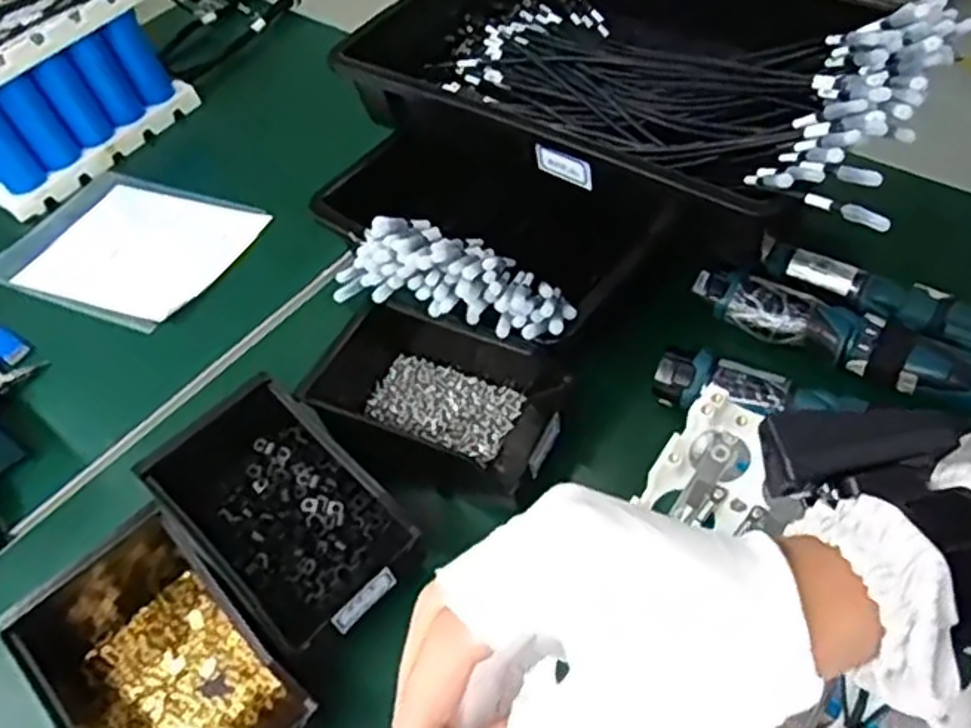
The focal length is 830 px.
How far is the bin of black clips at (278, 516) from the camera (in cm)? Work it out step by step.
Edges: (208, 416), (366, 611)
Actual span ≈ 16.9 cm
Span in the image = √((366 − 208)² + (611 − 416)²) = 251 px
Distance from the camera = focal length × actual span / span in the image = 830 × 16.9 / 251 = 55.9 cm
